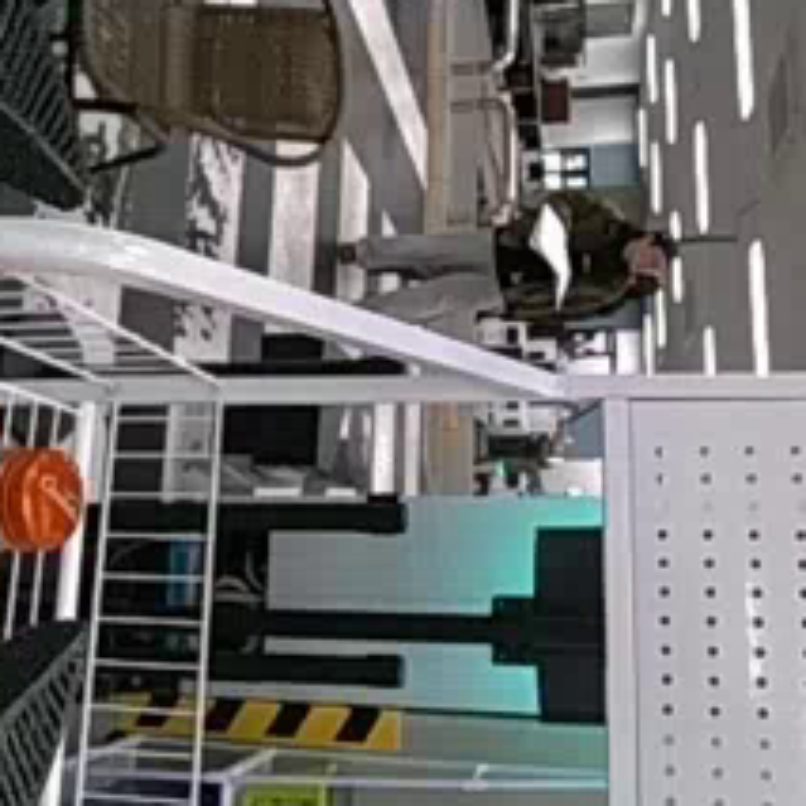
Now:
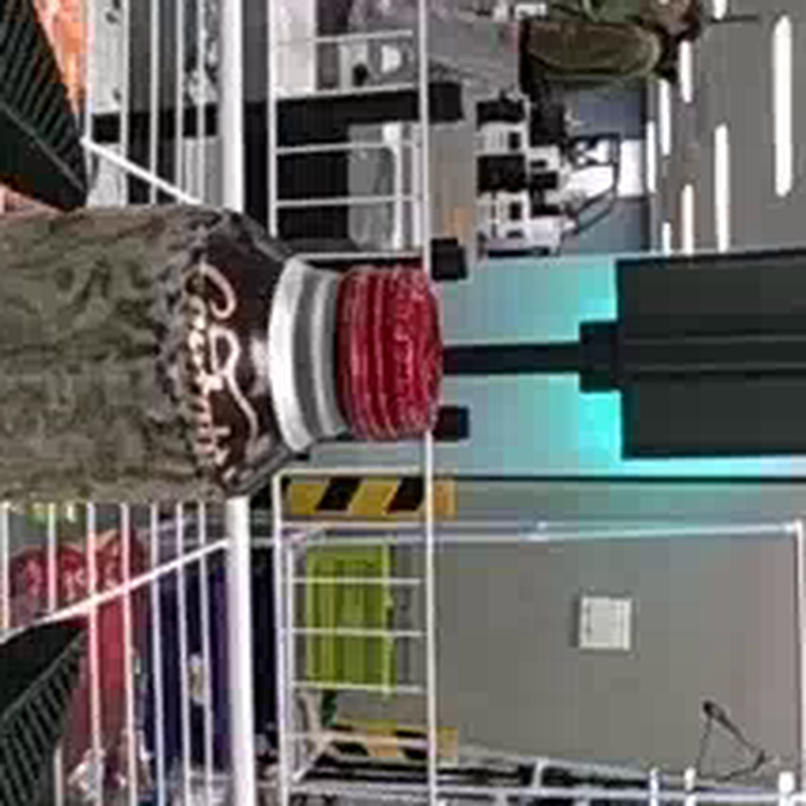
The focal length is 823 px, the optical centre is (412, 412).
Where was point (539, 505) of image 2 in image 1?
[485, 742]
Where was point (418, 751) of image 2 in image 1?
out of view
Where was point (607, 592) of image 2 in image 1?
out of view
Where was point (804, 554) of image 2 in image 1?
out of view
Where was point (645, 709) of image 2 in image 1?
out of view
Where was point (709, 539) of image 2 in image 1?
hidden
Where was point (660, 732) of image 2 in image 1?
out of view
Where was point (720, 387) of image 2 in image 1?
hidden
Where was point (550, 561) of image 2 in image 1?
out of view
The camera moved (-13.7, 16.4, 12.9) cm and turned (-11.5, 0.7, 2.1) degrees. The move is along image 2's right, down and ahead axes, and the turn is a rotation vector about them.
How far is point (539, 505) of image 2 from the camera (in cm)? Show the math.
In image 1: (485, 742)
Lens distortion: small
With the camera's turn undone = (485, 742) rotated by (11.5, -0.7, -2.1) degrees = (479, 560)
Shift in x = 479 - 539 = -60 px
Pixels from centre = 479 - 412 = 67 px
Depth = (focal length * move right - pixels from centre * move ahead) / shift = (823 * (-13.7) - 67 * 12.9) / (-60) = (-11275.1 - 864.3) / (-60) = -12139.4 / (-60) = 202.3 cm
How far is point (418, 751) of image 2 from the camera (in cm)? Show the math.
In image 1: out of view, so can't triangulate
Depth: about 202.0 cm
